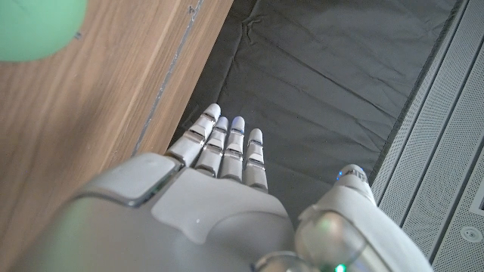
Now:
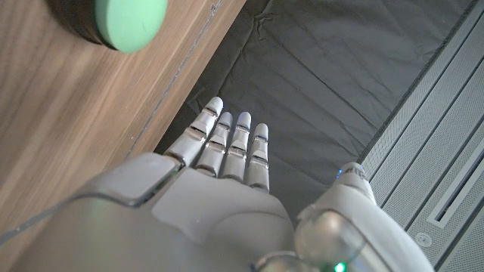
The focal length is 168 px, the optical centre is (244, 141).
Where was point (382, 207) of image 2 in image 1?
[412, 202]
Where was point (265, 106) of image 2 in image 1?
[268, 113]
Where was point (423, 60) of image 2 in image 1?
[433, 35]
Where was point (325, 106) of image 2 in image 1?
[333, 103]
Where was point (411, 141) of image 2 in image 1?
[430, 125]
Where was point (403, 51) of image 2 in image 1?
[409, 29]
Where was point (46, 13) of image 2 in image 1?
out of view
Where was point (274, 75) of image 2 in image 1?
[272, 79]
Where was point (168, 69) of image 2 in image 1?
[144, 89]
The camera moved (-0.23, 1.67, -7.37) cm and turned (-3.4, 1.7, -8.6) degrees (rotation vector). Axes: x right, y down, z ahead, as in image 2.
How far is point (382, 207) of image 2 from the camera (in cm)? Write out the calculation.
In image 1: (412, 202)
Lens distortion: small, but non-square pixels can throw off triangulation
Depth ≈ 127.2 cm
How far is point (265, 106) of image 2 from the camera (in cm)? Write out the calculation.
In image 1: (268, 113)
Lens distortion: small
Without the rotation = (268, 113) rotated by (3.4, -1.7, 8.6) degrees = (268, 106)
Disparity in x = 268 - 265 = 3 px, too small to triangulate
Depth ≈ 72.1 cm
